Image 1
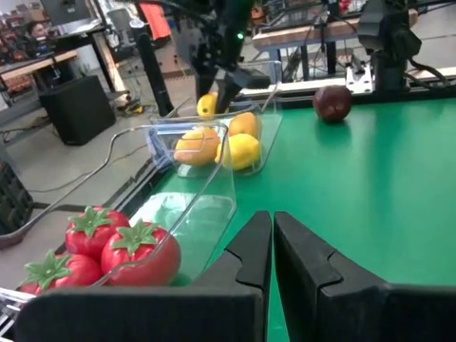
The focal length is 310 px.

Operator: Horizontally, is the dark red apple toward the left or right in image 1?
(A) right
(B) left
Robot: A
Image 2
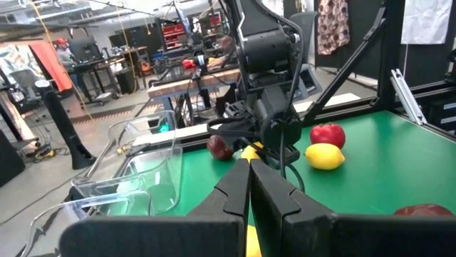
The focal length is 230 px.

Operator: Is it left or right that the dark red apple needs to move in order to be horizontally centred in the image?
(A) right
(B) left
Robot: B
